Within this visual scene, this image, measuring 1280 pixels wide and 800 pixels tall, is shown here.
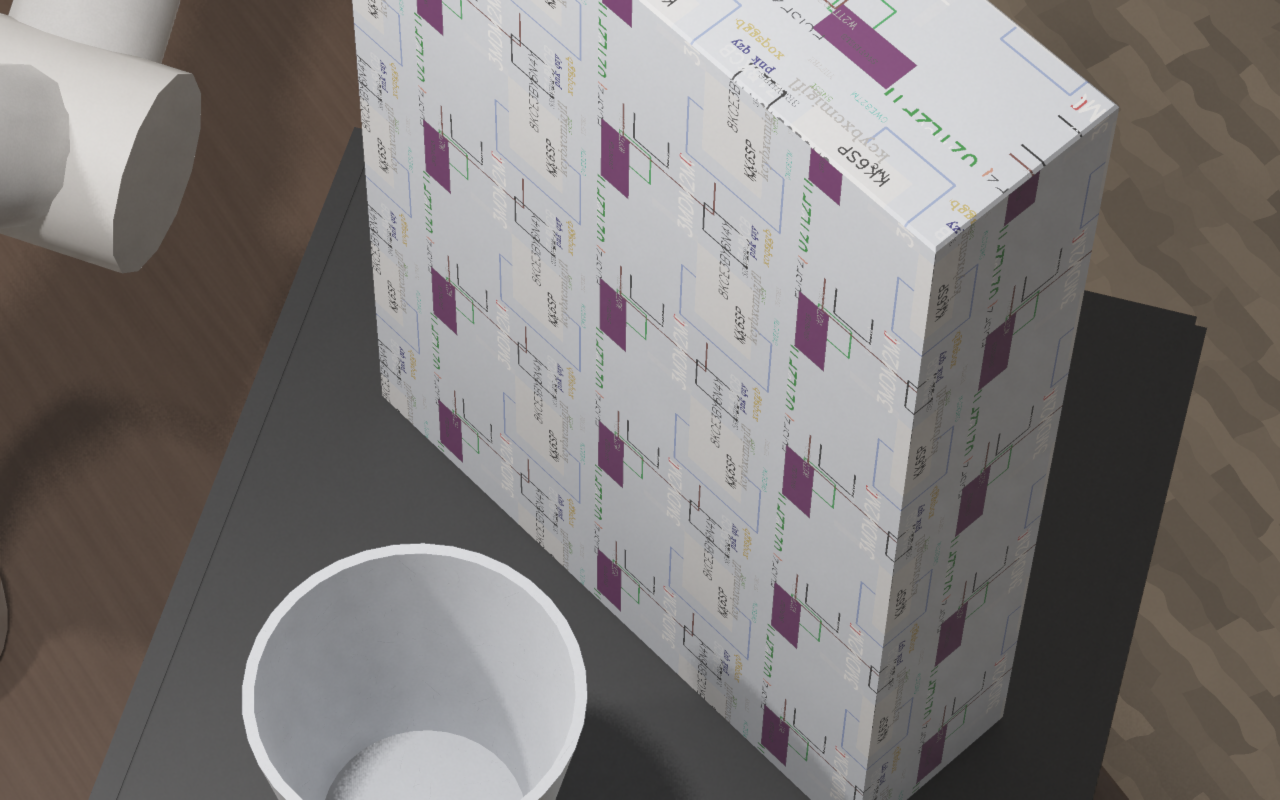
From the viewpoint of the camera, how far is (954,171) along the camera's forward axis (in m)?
0.873

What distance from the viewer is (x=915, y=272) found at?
87.5 cm

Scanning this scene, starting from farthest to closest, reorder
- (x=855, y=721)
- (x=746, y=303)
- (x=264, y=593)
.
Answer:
(x=264, y=593), (x=855, y=721), (x=746, y=303)

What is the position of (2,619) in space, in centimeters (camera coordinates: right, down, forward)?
(-23.4, 8.0, 146.2)

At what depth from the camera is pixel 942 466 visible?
95.4 cm

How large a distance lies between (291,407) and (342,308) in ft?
0.124

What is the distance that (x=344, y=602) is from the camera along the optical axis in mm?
1068

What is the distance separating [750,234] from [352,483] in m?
0.270

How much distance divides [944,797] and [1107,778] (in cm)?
34.9

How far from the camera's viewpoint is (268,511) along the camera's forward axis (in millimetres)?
1160

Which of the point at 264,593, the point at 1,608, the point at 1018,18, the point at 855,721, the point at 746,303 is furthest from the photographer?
the point at 1018,18

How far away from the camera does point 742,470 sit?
1011 mm

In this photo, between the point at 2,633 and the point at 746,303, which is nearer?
the point at 746,303

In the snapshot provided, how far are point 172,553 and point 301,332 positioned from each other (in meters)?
0.321

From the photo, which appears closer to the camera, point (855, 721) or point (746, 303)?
point (746, 303)

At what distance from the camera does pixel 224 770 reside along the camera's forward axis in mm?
1114

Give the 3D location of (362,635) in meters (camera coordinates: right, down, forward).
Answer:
(-0.075, 0.064, 1.081)

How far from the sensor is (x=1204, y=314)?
2.507m

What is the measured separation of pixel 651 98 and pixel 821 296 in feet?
0.199

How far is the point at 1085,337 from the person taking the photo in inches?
47.10

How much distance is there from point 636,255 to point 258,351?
0.582 meters

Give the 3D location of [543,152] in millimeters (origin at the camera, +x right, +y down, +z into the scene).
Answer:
(-24, -61, 988)

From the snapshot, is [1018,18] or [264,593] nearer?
[264,593]
